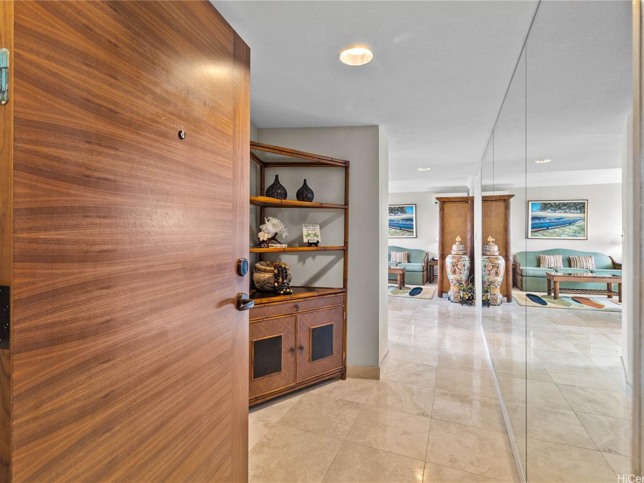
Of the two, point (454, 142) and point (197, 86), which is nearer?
point (197, 86)

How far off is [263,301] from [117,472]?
4.91 ft

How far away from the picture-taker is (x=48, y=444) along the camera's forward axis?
1.97ft

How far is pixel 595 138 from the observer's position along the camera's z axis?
79 cm

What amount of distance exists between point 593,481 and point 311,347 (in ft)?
6.22

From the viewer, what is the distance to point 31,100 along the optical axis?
0.56 metres

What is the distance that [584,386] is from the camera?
90cm

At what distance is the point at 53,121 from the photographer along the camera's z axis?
0.60 meters

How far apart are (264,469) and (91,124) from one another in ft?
5.70

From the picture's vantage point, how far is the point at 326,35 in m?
1.56

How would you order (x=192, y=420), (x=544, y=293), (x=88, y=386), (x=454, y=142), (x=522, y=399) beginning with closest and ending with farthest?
(x=88, y=386), (x=192, y=420), (x=544, y=293), (x=522, y=399), (x=454, y=142)

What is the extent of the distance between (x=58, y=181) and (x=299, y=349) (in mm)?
2099

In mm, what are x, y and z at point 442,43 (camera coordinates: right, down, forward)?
(610, -1004, 1604)

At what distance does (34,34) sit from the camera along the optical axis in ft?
1.85

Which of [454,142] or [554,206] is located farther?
[454,142]

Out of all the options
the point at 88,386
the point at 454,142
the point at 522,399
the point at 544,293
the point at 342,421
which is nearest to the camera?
the point at 88,386

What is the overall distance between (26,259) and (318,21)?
4.78ft

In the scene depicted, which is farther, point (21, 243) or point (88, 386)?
point (88, 386)

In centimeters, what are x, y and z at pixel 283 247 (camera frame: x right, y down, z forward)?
(-30, 5, 246)

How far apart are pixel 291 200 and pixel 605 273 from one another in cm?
210

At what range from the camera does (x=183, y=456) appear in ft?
3.11

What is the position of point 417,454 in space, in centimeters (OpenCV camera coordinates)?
(54, 119, 177)

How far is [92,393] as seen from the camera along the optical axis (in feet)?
2.24
